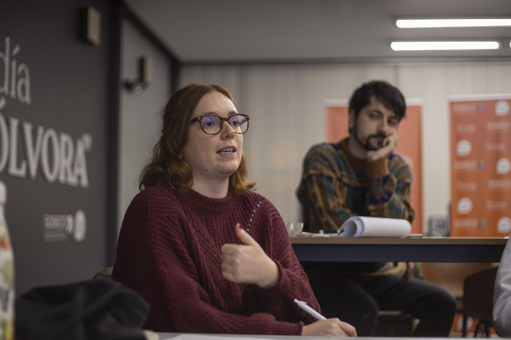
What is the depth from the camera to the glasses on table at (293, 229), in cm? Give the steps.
Edges: (285, 225), (303, 225)
True span across the line of sight ≈ 7.8 cm
Span in the image = 303 − 285 = 18 px
Focal length ≈ 480 px
Depth = focal length × true span ÷ span in the image = 480 × 7.8 ÷ 18 = 208.0 cm
